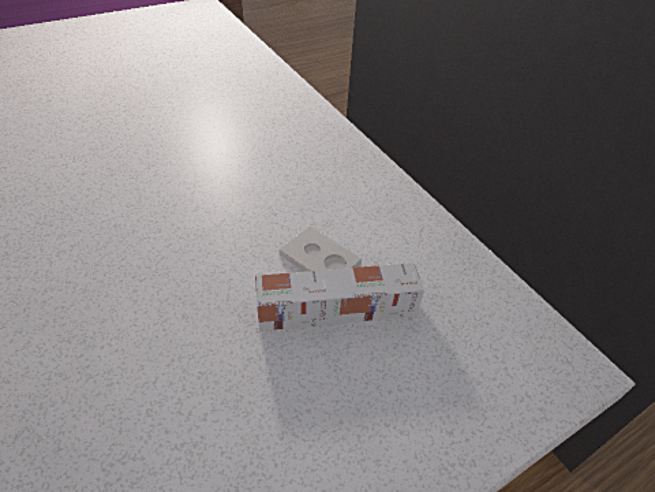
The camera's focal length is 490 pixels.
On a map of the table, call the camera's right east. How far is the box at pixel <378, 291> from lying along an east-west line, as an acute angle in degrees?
8°.
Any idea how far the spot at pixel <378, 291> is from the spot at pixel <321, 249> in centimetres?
9 cm.
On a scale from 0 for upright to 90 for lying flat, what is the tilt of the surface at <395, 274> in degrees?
90°.
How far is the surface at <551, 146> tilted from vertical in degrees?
0°.
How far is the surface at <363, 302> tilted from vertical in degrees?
2°.
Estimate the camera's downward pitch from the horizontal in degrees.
47°.
